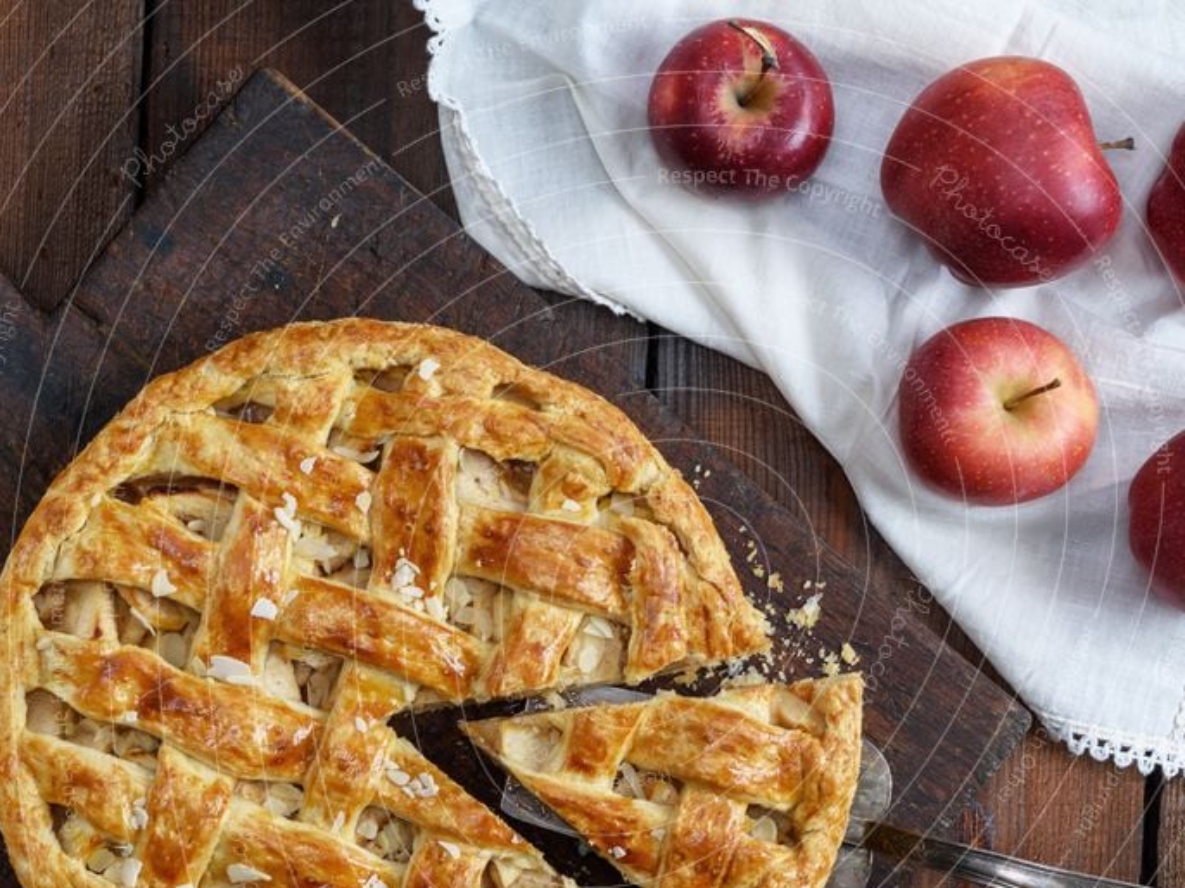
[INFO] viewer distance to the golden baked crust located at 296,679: 66.7 cm.
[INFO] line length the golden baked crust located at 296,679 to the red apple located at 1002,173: 28.4 cm.
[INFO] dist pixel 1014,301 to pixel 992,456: 6.4 cm.
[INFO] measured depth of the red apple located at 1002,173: 68.5 cm.
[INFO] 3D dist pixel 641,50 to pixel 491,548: 19.0 cm.
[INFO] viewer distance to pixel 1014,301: 72.5 cm.
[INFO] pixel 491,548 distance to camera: 65.9 cm.
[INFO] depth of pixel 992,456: 69.8 cm.
